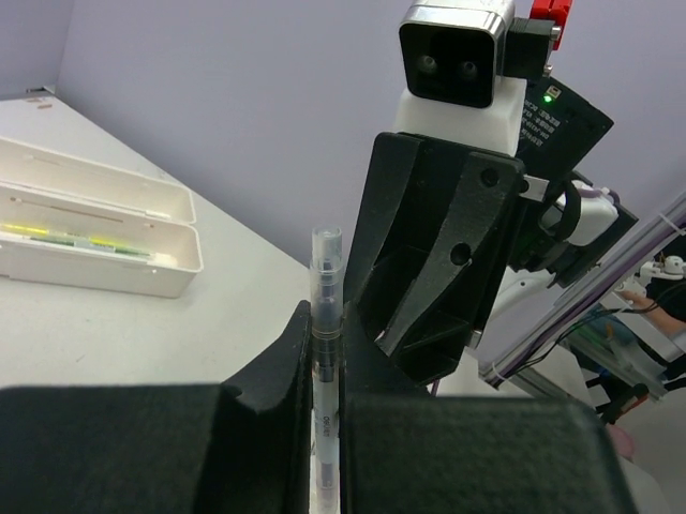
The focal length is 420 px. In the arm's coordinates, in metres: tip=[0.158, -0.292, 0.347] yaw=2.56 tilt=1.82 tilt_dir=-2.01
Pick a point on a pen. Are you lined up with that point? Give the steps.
Pen: pixel (325, 278)
Where the gripper would land, going straight down: below the picture
Offset right in the picture ≈ -0.015 m
Offset up in the picture ≈ -0.014 m, after correcting for the viewing angle (in raw pixels, the point is above the landing spot)
Picture right, in the arm's axes = (cos(yaw), sin(yaw)) = (cos(2.56), sin(2.56)) = (-0.836, 0.549)
Picture up, in the arm's axes = (-sin(yaw), cos(yaw)) = (-0.549, -0.836)
Move = offset right · picture right + offset up · picture up = -0.015 · (-0.836, 0.549) + (-0.014) · (-0.549, -0.836) = (0.020, 0.003) m
Target = tip + move = (0.158, -0.292) + (0.020, 0.003) = (0.178, -0.289) m
Distance to move = √(0.020² + 0.003²) = 0.02022 m
Lined up (within 0.02 m)? 0.02022 ≥ 0.02, so no
